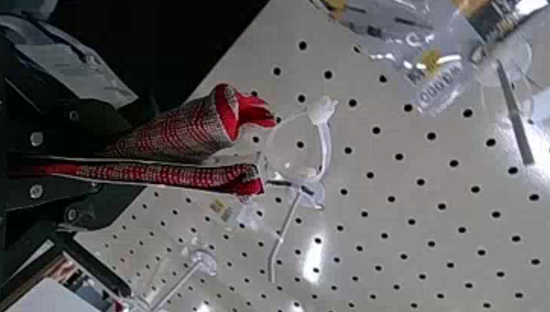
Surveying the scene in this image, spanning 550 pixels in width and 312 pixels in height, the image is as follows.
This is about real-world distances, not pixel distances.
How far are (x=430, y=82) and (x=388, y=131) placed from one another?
101 millimetres

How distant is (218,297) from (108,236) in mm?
165

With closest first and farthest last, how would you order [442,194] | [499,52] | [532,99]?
[499,52] → [532,99] → [442,194]

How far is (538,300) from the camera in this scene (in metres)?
0.281

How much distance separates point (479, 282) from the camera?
0.291 metres

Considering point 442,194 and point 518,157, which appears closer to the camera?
point 518,157

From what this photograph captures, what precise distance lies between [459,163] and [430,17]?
0.142 metres

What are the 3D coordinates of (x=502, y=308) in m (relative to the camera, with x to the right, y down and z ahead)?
(0.213, 0.143, 0.296)

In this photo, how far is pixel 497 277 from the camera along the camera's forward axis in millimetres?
284

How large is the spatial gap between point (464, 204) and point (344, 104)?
129 millimetres

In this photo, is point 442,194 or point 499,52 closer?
point 499,52

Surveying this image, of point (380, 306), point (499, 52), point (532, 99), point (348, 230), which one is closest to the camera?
point (499, 52)

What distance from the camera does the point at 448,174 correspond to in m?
0.258

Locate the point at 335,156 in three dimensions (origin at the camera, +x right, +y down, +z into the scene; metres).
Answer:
(0.052, 0.000, 0.282)

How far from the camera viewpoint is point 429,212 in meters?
0.277

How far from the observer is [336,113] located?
0.870 feet

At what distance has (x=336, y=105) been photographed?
262 millimetres

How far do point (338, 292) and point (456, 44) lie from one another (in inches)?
11.12

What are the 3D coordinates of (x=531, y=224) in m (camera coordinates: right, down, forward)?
(0.205, 0.055, 0.254)

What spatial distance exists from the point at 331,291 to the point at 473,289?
0.137 m

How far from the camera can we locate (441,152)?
25.2 centimetres

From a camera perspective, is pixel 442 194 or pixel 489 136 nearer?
pixel 489 136

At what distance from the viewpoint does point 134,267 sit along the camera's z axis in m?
0.447
